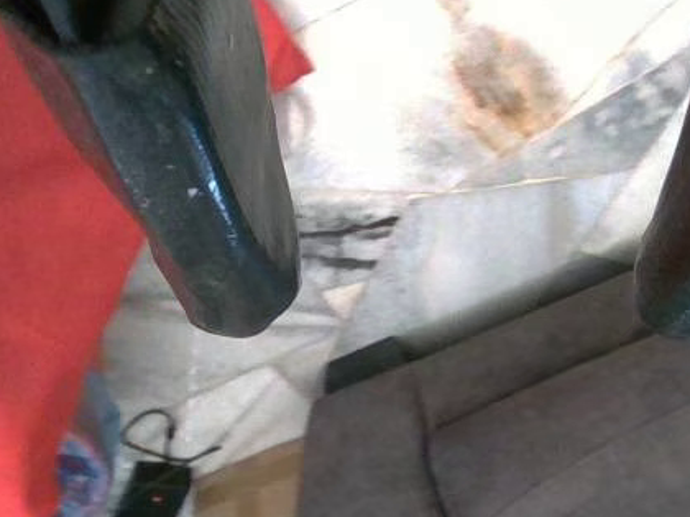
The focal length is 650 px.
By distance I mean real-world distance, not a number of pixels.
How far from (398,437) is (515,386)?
173mm

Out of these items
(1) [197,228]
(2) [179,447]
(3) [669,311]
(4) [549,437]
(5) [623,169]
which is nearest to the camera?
(1) [197,228]

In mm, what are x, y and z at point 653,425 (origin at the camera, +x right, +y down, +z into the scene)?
(353, 192, 697)

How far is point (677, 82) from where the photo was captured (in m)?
0.811

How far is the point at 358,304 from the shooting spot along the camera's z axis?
98.9cm

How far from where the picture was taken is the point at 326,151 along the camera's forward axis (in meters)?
0.825

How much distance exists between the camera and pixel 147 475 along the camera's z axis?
1.174 m

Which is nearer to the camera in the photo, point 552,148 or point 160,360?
point 552,148

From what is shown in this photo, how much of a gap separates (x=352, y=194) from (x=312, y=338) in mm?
271

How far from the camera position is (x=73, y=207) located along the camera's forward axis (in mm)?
446

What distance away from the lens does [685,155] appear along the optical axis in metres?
0.084

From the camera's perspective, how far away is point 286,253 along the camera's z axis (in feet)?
0.294

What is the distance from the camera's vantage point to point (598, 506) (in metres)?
0.693

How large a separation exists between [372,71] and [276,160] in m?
0.709

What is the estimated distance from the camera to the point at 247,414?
112.0 cm

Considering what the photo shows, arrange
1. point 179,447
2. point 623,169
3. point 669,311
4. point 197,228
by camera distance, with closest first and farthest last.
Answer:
point 197,228 < point 669,311 < point 623,169 < point 179,447

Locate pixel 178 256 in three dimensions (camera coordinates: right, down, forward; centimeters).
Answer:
(-1.8, 0.0, 7.2)

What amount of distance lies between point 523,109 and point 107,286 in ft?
1.853

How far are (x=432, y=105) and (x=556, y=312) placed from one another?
1.106 feet

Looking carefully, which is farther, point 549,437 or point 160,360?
point 160,360

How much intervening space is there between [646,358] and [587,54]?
1.240ft

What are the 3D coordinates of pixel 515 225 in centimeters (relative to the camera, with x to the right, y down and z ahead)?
(24.7, -4.7, 92.8)

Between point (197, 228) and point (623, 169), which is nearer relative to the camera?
point (197, 228)
